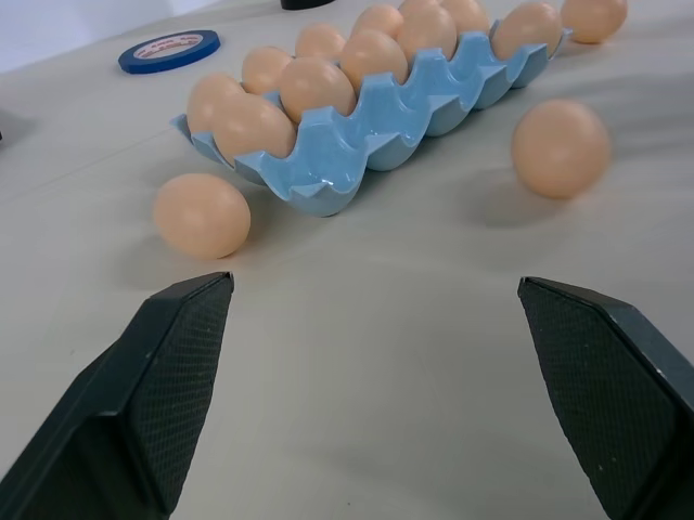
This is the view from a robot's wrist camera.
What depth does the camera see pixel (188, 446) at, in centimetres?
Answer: Somewhere near 7.4 cm.
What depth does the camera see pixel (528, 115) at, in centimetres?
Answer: Somewhere near 20.8 cm.
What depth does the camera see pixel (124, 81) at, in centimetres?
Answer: Somewhere near 49.8 cm.
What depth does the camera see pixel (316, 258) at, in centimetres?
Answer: Somewhere near 20.8 cm.
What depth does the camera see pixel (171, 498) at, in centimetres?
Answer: Somewhere near 6.9 cm.
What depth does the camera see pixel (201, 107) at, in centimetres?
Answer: Somewhere near 24.2 cm.
